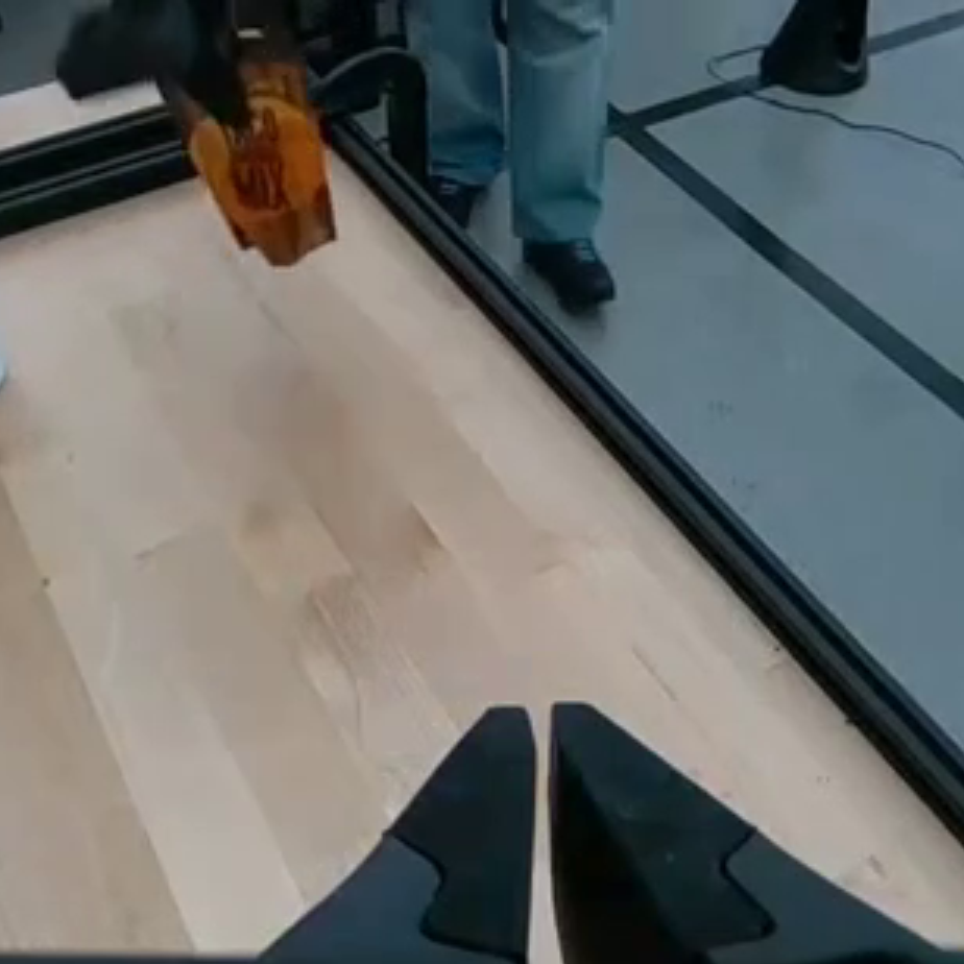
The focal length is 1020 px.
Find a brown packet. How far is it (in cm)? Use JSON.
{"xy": [261, 161], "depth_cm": 47.6}
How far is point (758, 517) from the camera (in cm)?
161.2
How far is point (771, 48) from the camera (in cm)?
245.5
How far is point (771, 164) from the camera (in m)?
2.223
